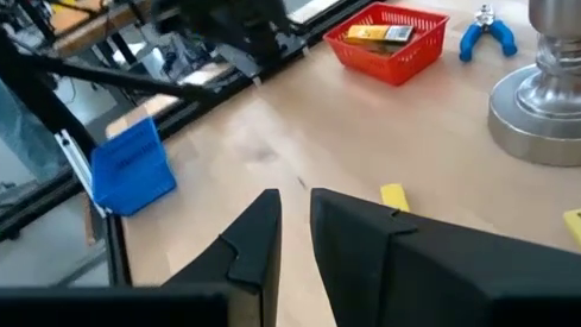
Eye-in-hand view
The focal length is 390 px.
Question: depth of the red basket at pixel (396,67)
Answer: ~0.512 metres.

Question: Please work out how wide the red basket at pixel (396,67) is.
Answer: ~0.168 metres.

